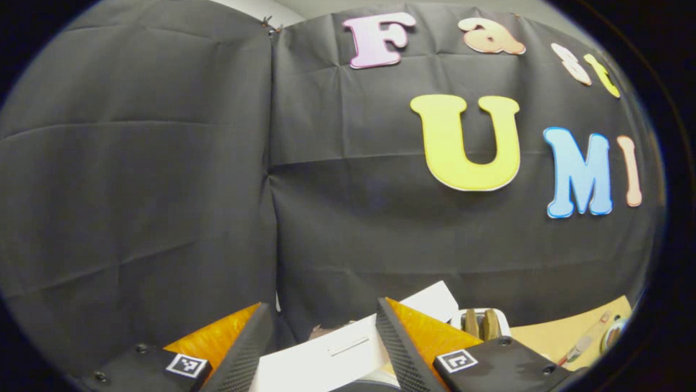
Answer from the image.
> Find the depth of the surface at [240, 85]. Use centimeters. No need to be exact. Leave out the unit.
70
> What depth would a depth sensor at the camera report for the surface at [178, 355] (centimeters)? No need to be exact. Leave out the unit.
6
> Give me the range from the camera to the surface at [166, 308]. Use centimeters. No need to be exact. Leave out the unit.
43
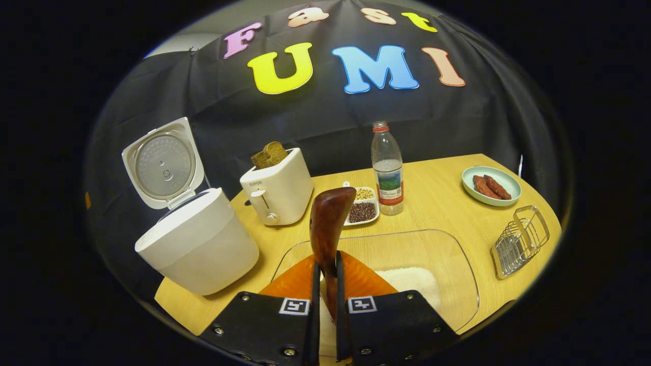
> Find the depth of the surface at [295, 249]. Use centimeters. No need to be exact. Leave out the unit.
34
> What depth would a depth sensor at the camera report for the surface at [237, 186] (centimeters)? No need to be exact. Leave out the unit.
90
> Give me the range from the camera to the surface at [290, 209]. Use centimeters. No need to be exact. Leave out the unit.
40
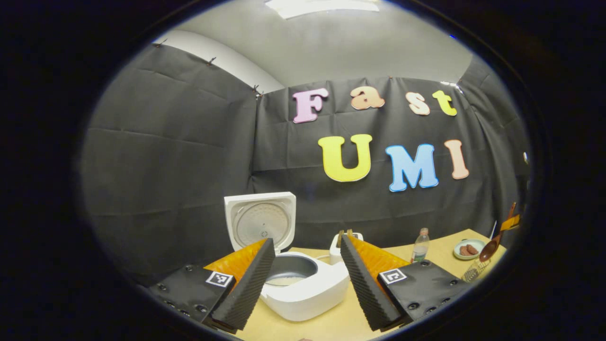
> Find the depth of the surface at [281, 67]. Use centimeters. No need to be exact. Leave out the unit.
230
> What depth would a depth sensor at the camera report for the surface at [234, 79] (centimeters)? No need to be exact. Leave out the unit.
100
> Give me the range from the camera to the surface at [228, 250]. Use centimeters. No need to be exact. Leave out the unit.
82
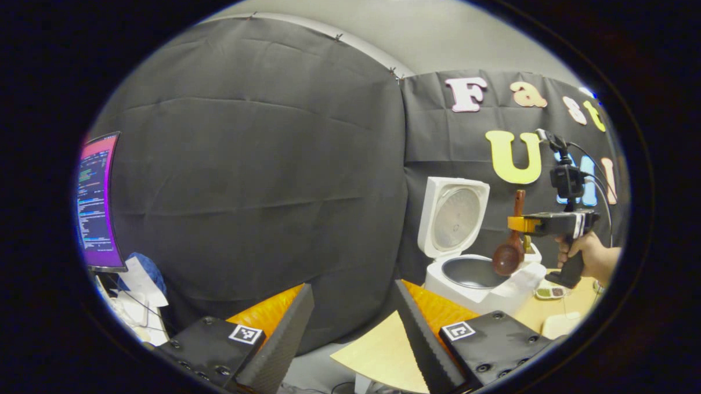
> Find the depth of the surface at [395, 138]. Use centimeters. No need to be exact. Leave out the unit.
110
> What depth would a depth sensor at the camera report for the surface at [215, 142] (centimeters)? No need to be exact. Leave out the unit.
45
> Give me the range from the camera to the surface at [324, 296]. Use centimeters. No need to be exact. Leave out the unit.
81
